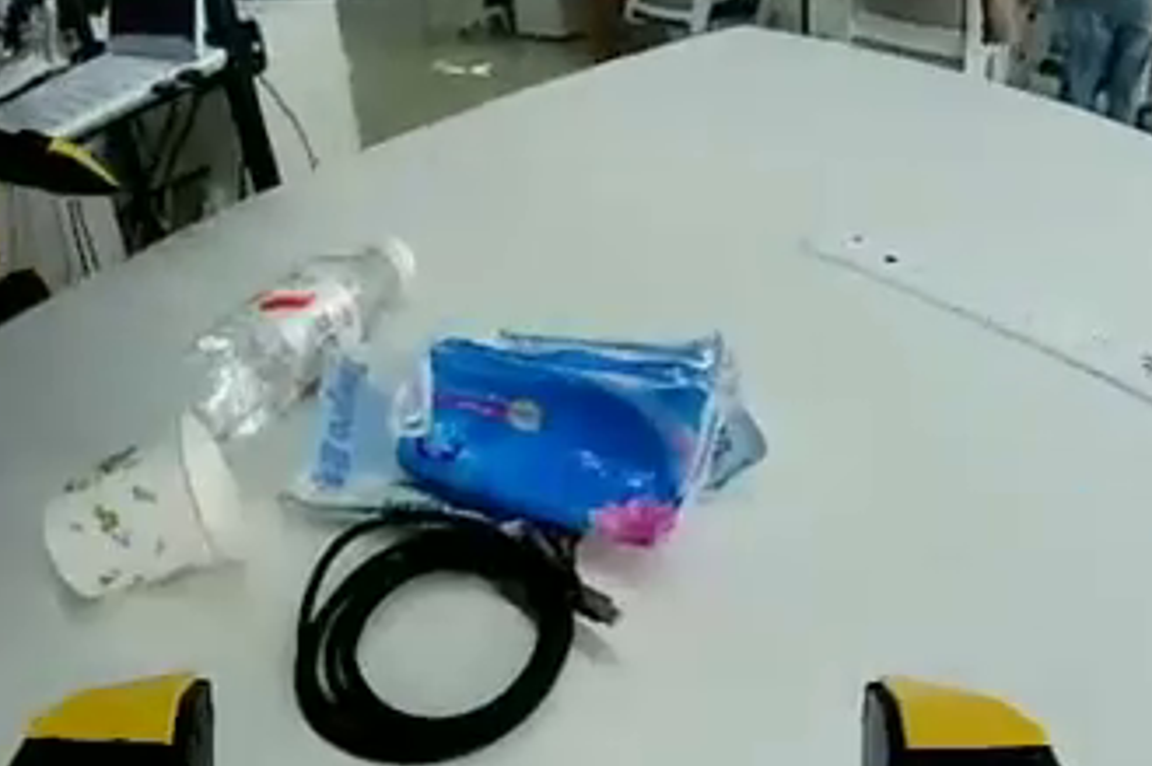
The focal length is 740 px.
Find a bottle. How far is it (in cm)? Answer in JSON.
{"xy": [260, 355], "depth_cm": 37.5}
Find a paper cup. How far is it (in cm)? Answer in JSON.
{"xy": [152, 512], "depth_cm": 27.4}
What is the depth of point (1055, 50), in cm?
193.6
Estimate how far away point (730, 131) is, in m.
0.68
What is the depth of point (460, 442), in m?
0.33
